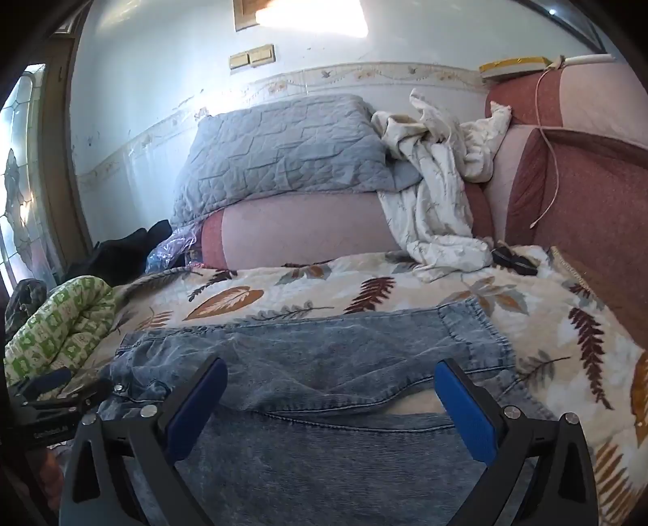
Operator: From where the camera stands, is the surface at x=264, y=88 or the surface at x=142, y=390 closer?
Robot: the surface at x=142, y=390
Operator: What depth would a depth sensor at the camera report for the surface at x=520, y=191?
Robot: 48.4 cm
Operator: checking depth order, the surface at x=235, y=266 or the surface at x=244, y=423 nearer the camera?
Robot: the surface at x=244, y=423
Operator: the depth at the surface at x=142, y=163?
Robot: 74.5 cm
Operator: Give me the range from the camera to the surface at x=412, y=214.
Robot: 52.0 cm
